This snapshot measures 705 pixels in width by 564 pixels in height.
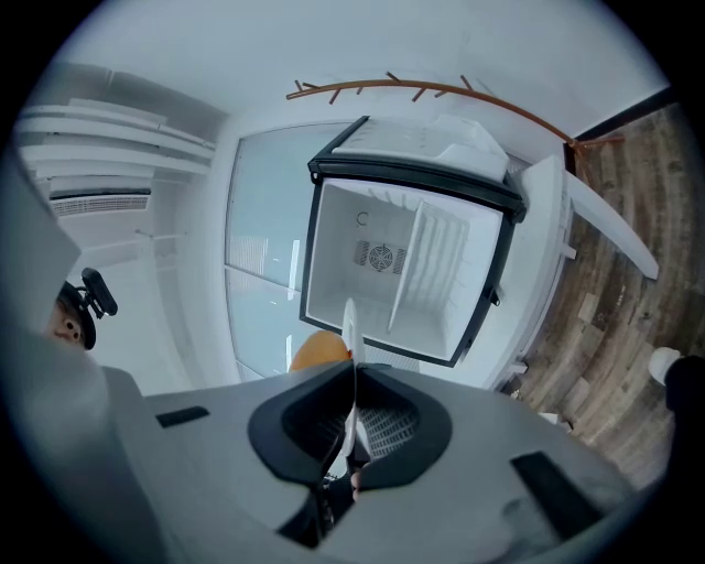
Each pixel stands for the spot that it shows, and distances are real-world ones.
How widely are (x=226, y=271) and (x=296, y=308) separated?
2.547ft

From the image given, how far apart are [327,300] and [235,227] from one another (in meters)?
1.107

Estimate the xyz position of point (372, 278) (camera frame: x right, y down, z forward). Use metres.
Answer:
(0.069, 0.003, 0.583)

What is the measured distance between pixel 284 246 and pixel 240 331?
39.20 inches

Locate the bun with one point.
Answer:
(318, 353)

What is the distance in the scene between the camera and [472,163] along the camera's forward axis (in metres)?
0.233

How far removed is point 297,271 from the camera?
100.9cm

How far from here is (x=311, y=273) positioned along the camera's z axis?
417mm

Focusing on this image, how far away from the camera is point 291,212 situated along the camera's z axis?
3.075ft

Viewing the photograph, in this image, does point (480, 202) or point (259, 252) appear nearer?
point (480, 202)

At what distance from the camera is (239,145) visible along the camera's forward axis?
0.942 meters

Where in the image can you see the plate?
(349, 331)

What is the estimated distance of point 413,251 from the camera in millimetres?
522

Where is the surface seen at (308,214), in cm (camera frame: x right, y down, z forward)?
(-25.6, -36.4, 90.8)

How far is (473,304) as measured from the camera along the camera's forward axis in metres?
0.322

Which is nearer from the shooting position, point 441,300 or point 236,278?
point 441,300

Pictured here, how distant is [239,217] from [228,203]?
0.617ft

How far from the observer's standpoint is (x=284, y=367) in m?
1.276

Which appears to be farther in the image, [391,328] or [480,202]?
[391,328]
